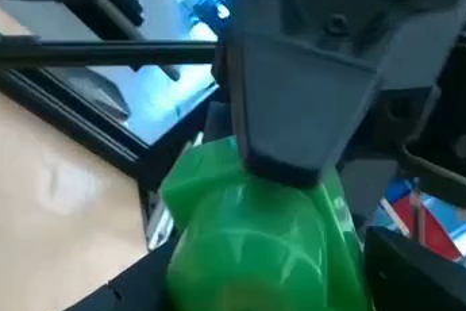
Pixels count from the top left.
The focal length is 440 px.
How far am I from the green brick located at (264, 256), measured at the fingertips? My estimate: 4.2 cm.
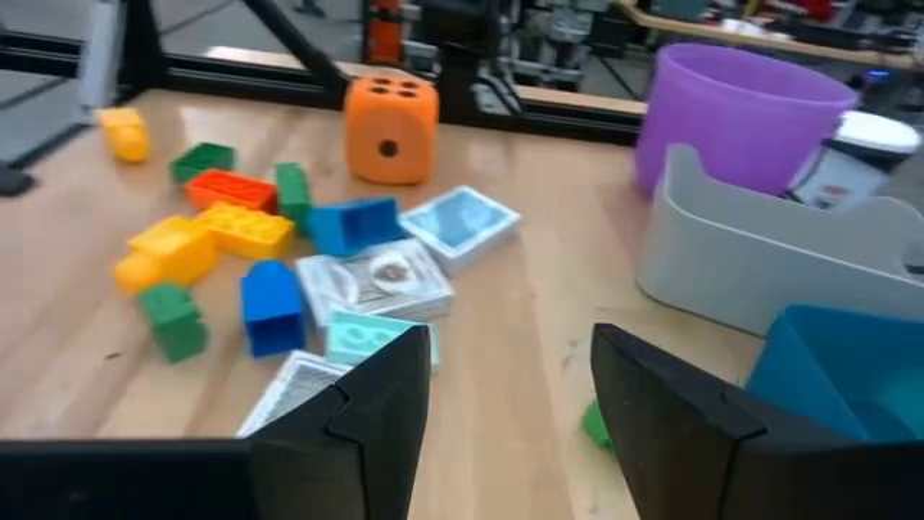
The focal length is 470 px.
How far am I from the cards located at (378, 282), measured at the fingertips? My estimate: 21.3 cm.
